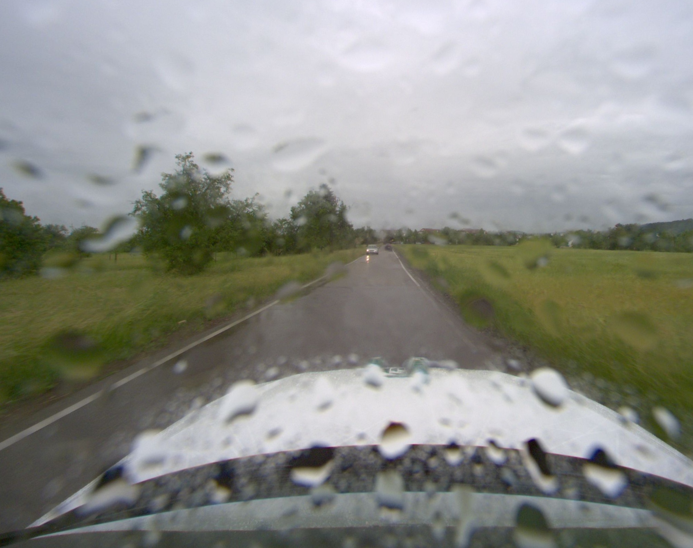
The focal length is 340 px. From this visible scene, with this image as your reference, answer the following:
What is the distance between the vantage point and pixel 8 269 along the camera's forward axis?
16851 mm

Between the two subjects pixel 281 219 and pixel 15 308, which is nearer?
pixel 15 308

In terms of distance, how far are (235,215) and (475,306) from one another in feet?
42.5

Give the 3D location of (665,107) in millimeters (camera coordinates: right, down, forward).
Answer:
(2343, -1196, 2064)

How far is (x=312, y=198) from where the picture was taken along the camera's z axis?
4559 centimetres

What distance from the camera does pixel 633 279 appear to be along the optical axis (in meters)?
9.90

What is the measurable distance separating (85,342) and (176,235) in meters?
10.9

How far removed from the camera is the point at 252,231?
1589cm

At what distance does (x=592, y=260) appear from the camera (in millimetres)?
19173

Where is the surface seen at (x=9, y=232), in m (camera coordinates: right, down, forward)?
(-14.47, -1.91, 16.74)

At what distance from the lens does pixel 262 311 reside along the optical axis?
8.63 meters

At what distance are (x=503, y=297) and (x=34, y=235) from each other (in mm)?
21045

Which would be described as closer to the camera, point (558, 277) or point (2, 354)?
point (2, 354)

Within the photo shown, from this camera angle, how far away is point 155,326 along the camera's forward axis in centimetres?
651

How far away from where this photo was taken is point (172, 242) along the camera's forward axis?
16421 mm

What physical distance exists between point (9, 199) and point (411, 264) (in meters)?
20.7

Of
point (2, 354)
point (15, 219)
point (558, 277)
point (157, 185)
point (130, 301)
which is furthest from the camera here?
point (15, 219)

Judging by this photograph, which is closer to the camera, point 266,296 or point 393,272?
point 266,296

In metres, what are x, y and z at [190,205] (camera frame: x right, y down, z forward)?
(-6.39, -2.90, 14.86)

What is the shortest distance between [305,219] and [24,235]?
104ft

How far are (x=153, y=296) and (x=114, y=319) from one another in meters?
2.30

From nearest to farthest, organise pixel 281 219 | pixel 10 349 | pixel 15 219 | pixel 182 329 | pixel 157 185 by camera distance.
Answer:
pixel 10 349, pixel 182 329, pixel 157 185, pixel 15 219, pixel 281 219

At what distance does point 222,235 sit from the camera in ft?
50.1
